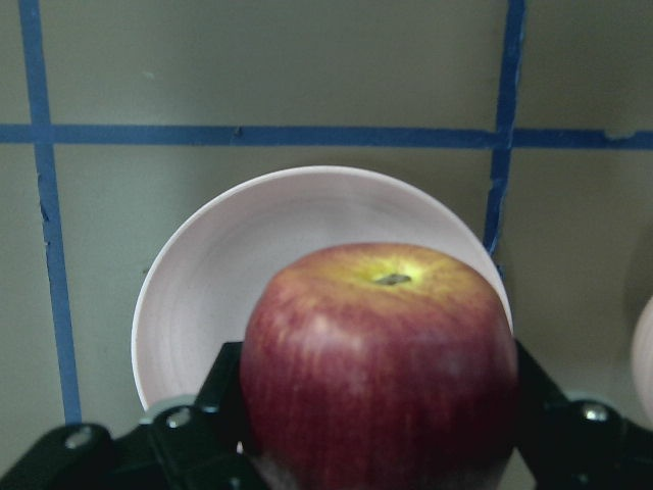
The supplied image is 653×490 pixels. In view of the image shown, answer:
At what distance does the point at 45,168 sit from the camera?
249 mm

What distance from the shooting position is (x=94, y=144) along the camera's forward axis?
0.808 ft

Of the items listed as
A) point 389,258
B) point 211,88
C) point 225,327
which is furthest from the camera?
point 225,327

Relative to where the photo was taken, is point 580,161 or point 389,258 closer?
point 389,258

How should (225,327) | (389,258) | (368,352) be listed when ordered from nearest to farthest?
(368,352) → (389,258) → (225,327)

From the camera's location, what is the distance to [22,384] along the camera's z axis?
27.7 cm

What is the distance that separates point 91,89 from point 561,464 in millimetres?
254

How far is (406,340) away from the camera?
0.11 meters

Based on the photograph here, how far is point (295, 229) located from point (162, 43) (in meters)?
0.11

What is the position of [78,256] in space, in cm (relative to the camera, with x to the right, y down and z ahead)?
(-14.0, 0.7, 26.0)

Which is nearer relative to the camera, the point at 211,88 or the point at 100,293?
the point at 211,88

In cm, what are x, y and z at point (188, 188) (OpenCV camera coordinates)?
(-7.8, -2.9, 25.2)

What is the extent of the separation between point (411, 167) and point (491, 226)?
5.4 cm

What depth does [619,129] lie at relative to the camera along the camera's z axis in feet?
0.81

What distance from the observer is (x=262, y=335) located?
12.3 centimetres

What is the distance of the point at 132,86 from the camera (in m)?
0.24

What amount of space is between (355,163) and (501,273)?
0.10 m

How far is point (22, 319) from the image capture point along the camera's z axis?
268mm

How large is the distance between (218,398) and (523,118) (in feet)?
0.68

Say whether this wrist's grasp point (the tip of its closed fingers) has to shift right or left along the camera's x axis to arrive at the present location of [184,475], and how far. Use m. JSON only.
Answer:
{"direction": "left", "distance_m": 0.037}

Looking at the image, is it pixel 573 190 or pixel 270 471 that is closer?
pixel 270 471

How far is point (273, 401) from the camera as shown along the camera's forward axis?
0.376 ft

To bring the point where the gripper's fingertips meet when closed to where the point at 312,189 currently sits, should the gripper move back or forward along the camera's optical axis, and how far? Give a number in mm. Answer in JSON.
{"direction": "forward", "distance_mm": 76}

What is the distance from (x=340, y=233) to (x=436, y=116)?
0.255ft

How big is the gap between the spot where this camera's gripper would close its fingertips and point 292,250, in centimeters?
10.9

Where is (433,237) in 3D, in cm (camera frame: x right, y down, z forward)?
(5.0, -0.3, 24.3)

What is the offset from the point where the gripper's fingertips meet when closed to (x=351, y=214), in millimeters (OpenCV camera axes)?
(-3, -53, 88)
